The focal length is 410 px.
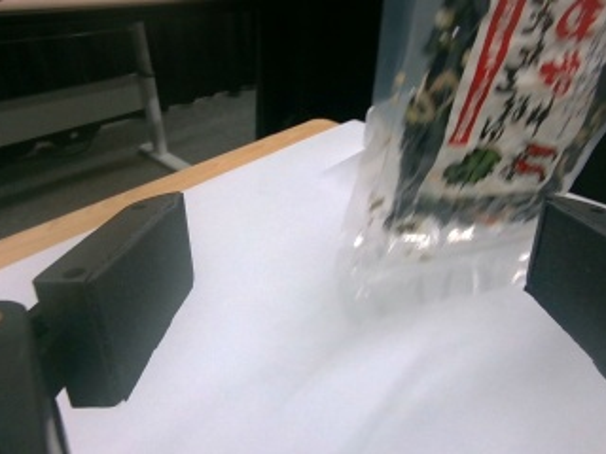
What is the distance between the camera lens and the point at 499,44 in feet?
0.599

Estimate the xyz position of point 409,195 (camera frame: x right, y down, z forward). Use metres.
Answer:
(0.063, -0.018, 0.238)

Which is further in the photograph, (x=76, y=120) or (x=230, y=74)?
(x=230, y=74)

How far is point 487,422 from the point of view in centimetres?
26.4

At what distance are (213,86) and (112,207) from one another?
2.340 m

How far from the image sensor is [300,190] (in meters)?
0.507

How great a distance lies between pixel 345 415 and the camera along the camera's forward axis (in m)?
0.270

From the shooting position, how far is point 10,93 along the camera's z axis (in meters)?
1.513

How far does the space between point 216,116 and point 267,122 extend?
0.980 metres

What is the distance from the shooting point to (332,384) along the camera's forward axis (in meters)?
0.288

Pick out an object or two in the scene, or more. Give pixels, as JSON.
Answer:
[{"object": "clear bag", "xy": [491, 133]}]

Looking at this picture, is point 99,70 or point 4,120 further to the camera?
point 99,70

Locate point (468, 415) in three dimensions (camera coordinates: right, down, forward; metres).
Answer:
(0.112, 0.127, 0.269)

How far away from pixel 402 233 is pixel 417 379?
113 millimetres

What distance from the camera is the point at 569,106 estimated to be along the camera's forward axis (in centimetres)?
21.8

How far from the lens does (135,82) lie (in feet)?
5.723

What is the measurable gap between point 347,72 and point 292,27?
9.03 inches

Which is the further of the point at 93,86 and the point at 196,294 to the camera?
the point at 93,86
